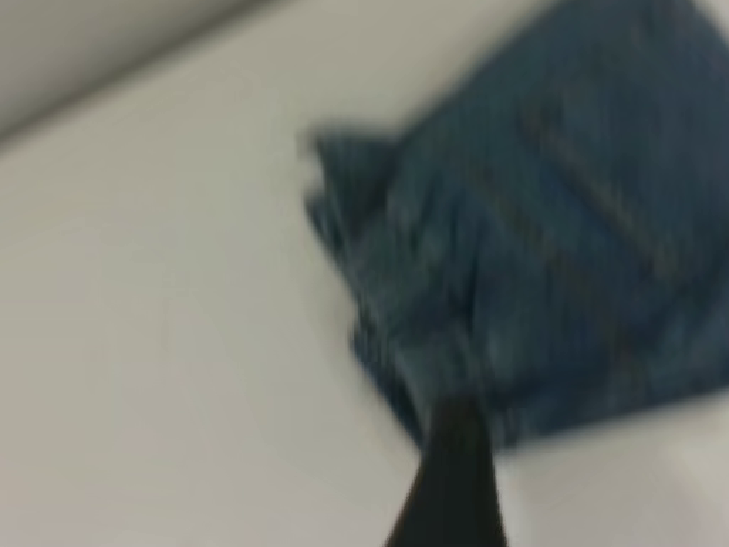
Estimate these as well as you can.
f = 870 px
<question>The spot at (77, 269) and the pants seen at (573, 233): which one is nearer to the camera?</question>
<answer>Should be the pants seen at (573, 233).</answer>
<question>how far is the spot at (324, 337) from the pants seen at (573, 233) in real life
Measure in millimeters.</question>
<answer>Around 150 mm, point to point.</answer>
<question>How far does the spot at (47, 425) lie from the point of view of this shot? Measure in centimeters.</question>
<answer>52.7 cm or so.</answer>
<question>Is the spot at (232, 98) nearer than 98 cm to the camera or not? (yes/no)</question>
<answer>Yes</answer>
